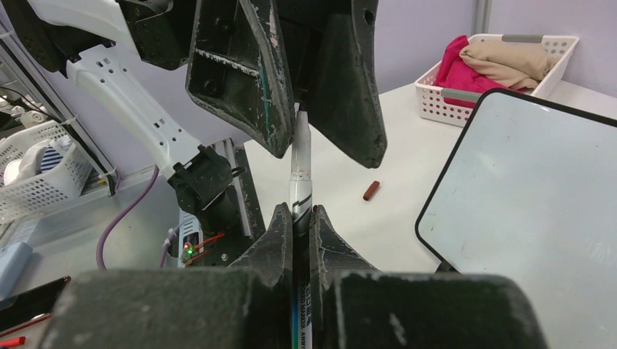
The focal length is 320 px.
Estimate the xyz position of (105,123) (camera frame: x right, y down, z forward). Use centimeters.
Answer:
(-45.2, -11.6, 70.1)

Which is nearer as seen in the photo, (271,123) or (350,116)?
(271,123)

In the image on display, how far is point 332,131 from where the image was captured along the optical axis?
0.516 feet

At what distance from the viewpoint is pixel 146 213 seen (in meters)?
0.643

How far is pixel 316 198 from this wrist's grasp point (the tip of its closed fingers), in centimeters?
41.6

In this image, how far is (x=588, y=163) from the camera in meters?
0.271

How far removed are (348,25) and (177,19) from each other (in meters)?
0.161

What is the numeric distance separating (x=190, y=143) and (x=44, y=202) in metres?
0.521

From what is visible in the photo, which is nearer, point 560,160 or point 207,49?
point 207,49

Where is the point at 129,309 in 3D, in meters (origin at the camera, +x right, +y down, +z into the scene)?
(-0.018, 0.014, 0.032)

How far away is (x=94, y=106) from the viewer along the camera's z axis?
67.4 centimetres

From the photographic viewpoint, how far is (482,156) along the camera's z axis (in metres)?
0.354

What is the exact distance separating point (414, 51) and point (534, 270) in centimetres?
68.4

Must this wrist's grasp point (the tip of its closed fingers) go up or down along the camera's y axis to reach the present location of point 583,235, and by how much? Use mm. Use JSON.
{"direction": "down", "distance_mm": 35}

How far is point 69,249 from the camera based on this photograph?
0.612 m

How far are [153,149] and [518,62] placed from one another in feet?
2.134

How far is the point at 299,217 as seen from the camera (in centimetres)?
12.2

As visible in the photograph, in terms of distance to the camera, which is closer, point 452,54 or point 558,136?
point 558,136

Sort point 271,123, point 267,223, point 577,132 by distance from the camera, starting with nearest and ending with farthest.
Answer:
1. point 271,123
2. point 577,132
3. point 267,223

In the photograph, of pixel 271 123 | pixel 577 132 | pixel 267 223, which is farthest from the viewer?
pixel 267 223

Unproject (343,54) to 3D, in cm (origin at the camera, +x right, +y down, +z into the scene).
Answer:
(1.8, -5.8, 15.1)

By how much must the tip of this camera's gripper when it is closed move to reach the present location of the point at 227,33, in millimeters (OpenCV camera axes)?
(-37, -85, 1)

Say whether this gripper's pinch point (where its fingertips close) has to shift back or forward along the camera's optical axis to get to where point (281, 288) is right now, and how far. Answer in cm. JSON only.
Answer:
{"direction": "back", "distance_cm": 10.7}

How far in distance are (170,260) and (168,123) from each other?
0.754 feet

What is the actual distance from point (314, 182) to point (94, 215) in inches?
19.28

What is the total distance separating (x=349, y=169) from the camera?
605 mm

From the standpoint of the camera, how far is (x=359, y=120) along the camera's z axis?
0.141 meters
